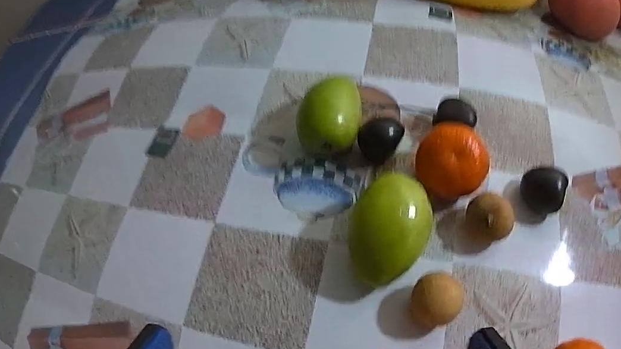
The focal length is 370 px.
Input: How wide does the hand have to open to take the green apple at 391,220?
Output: Roughly 3.7 centimetres
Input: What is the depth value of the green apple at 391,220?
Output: Roughly 15.9 centimetres
